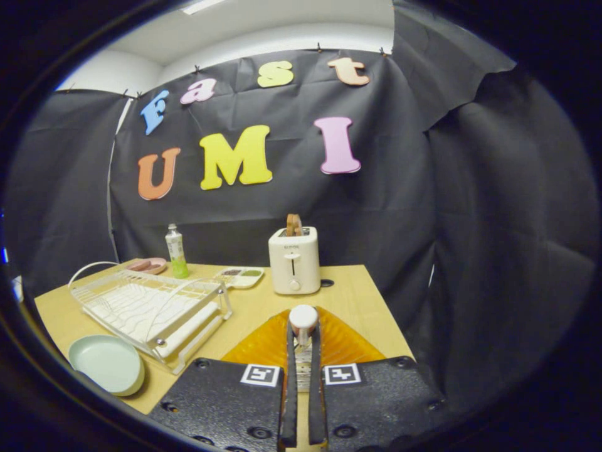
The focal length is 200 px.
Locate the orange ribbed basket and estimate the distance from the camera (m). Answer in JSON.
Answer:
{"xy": [346, 341], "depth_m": 0.090}

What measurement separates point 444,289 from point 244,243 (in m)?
0.840

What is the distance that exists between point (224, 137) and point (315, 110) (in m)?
0.417

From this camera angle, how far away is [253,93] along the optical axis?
72.6 cm

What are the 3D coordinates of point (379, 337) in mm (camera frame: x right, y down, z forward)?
(125, 205, 259)

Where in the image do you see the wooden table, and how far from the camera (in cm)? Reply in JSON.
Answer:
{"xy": [359, 295], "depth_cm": 44.2}

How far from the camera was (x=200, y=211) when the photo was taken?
2.637 feet

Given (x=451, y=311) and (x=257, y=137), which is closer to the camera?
(x=451, y=311)

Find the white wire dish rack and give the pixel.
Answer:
[151,309]

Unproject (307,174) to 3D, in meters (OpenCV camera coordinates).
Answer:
(0.025, -0.226, 0.758)

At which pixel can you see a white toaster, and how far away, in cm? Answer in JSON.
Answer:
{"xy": [294, 259], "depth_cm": 44.6}

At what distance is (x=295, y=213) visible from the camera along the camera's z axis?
0.778 m

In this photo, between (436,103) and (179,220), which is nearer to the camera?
(436,103)

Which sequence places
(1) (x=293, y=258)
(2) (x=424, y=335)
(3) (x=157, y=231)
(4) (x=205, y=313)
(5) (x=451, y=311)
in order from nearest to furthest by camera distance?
(4) (x=205, y=313)
(1) (x=293, y=258)
(5) (x=451, y=311)
(2) (x=424, y=335)
(3) (x=157, y=231)

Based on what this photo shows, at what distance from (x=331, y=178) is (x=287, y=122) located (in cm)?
33.4

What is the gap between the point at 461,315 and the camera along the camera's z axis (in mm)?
443

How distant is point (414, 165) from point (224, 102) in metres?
0.923

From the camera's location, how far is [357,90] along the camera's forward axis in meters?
0.681

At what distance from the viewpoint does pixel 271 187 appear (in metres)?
0.775

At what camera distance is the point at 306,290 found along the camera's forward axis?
1.495 ft

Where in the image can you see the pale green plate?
[107, 363]

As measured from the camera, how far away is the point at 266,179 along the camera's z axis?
2.535 feet

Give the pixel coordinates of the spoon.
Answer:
[302, 319]
